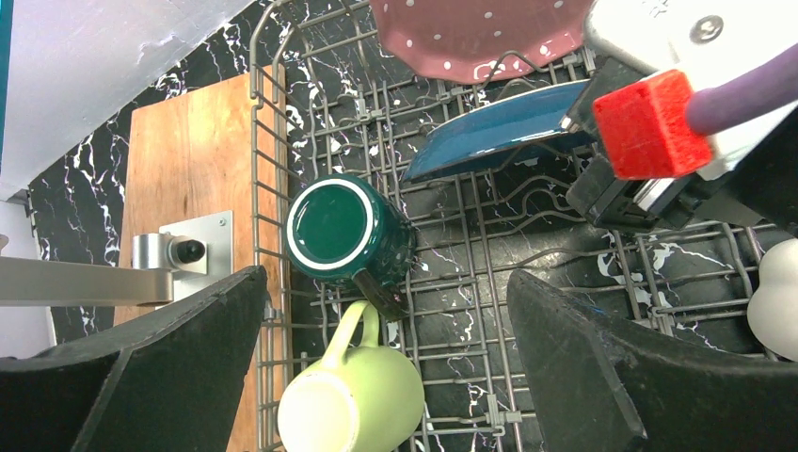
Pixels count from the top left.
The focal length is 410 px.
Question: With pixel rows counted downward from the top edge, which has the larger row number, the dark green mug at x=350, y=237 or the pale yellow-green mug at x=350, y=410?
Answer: The pale yellow-green mug

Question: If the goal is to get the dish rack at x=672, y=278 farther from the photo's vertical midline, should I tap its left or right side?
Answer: Left

